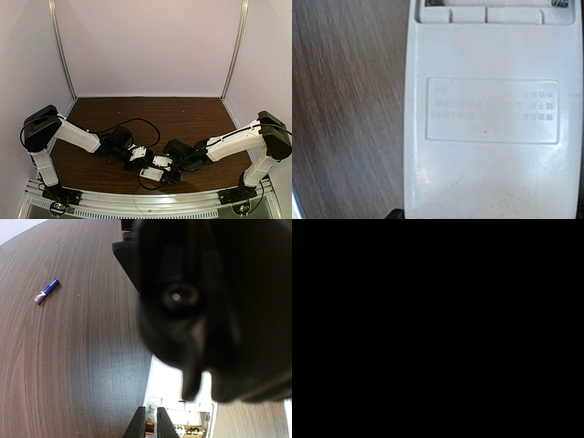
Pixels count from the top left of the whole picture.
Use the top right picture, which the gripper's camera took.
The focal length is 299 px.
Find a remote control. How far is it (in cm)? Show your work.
Position in the image: (492, 123)
Endpoints: (404, 105), (581, 108)
Apparent size = sqrt((581 - 404)^2 + (108 - 105)^2) = 177 px
Actual size ≈ 5.3 cm
Distance = focal length * actual size / apparent size = 299 * 5.3 / 177 = 9.0 cm
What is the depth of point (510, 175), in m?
0.08
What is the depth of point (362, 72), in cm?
10.7
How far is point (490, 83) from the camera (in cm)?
8.6
